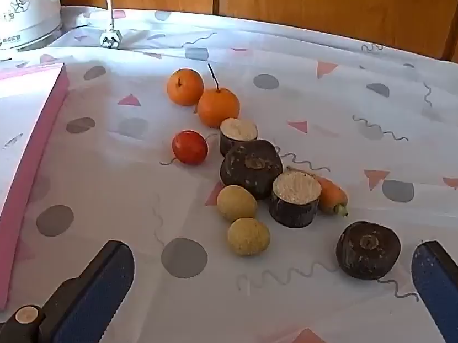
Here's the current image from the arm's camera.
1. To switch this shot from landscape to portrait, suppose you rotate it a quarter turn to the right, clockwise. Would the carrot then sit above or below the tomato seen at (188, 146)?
Below
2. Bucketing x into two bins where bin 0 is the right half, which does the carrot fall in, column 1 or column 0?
Column 0
